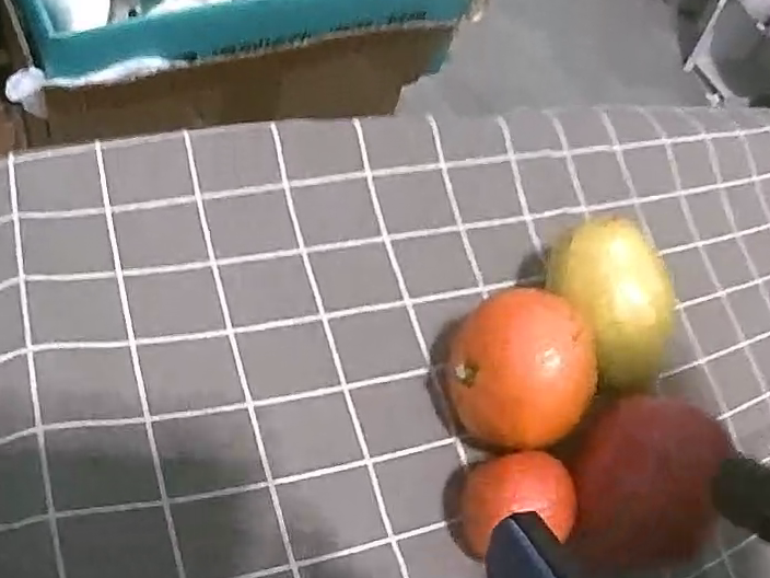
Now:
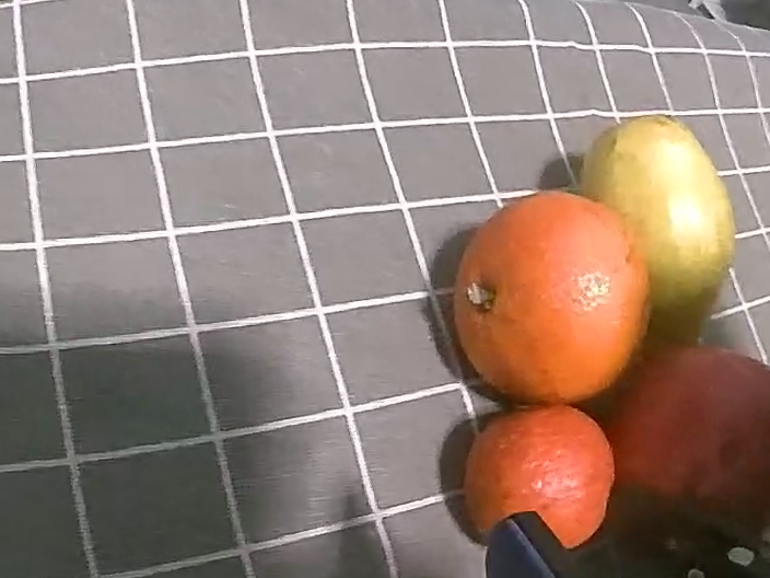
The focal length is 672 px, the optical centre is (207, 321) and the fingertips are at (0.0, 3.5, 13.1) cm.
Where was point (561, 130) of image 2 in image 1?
[536, 228]
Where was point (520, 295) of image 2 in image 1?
[493, 370]
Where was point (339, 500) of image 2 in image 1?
[363, 529]
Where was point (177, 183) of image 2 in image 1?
[233, 292]
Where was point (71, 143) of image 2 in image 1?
[151, 263]
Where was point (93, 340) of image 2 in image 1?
[176, 414]
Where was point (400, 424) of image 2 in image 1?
[409, 470]
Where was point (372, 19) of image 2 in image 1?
[379, 149]
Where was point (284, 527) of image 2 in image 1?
[324, 548]
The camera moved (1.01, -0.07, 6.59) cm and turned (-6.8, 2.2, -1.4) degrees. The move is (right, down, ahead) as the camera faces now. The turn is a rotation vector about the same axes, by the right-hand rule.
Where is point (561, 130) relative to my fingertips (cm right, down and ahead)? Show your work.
In image 1: (536, 228)
Lens distortion: too large to triangulate
Depth ≈ 24.1 cm
Right of the camera ≈ 14.6 cm
Down from the camera ≈ -7.8 cm
Offset = (right, down, depth) - fingertips = (14.6, -7.8, 24.1) - (0.0, 3.5, 13.1) = (14.6, -11.3, 11.0) cm
Is that point where the fingertips would close? no
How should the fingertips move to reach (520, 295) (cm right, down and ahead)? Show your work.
In image 1: (493, 370)
Lens distortion: noticeable, but triangulation still works here
Corrected for the turn = (493, 370) rotated by (6.8, -2.2, 1.4) degrees = (462, 297)
Parallax in x = 462 - 520 = -58 px
Pixels from centre = 462 - 207 = 255 px
Depth = (focal length · move right - pixels from centre · move ahead) / parallax = (672 · 1.01 - 255 · 6.59) / (-58) = (678.72 - 1680.45) / (-58) = -1001.73 / (-58) = 17.3 cm
Right of the camera ≈ 8.8 cm
Down from the camera ≈ -0.7 cm
Offset = (right, down, depth) - fingertips = (8.8, -0.7, 17.3) - (0.0, 3.5, 13.1) = (8.8, -4.2, 4.2) cm
Is that point where the fingertips would close? no
